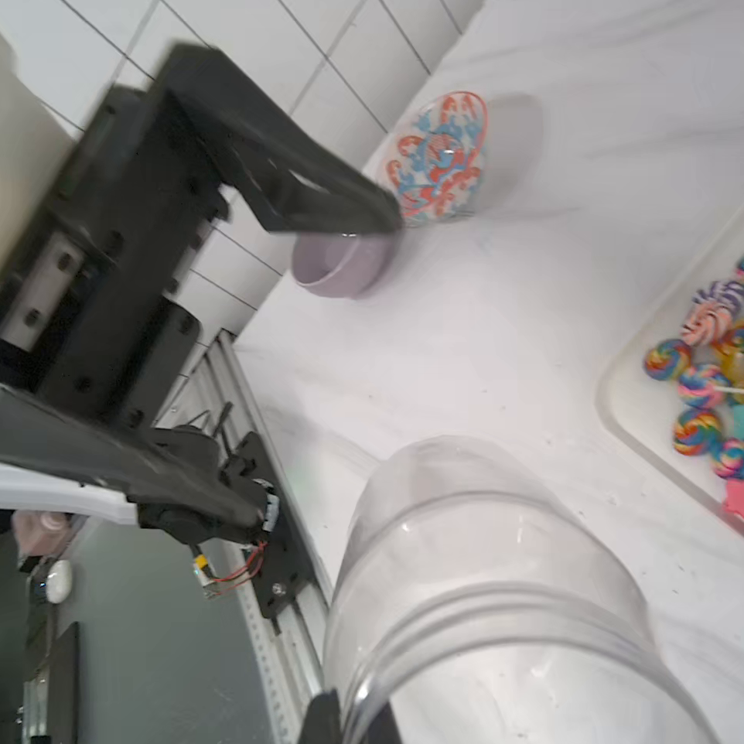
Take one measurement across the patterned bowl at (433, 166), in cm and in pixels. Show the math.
Actual span ≈ 12.1 cm
Edges: (431, 221), (438, 98)
Apparent span = sqrt((438 - 431)^2 + (221 - 98)^2) = 123 px
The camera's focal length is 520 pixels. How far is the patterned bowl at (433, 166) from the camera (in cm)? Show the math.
Depth = focal length * actual span / apparent span = 520 * 12.1 / 123 = 51.2 cm
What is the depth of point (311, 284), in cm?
52.5
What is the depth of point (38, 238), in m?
0.158
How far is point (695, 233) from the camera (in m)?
0.349
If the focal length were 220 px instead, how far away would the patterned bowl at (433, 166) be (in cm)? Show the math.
Depth = focal length * actual span / apparent span = 220 * 12.1 / 123 = 21.6 cm
